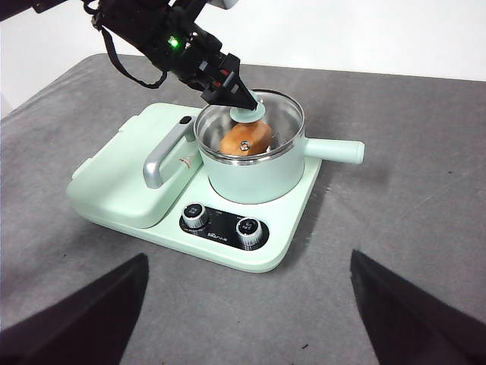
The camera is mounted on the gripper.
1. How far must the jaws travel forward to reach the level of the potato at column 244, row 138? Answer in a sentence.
Along the gripper's pointing direction, the potato at column 244, row 138 lies ahead of the fingertips by 0.357 meters.
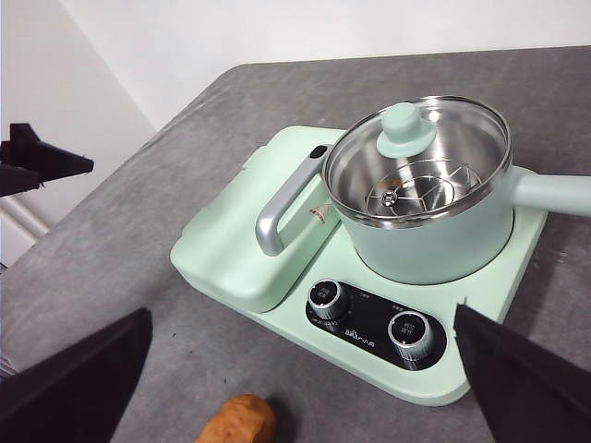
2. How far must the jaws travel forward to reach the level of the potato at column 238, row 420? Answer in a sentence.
Along the gripper's pointing direction, the potato at column 238, row 420 lies ahead of the fingertips by 0.170 meters.
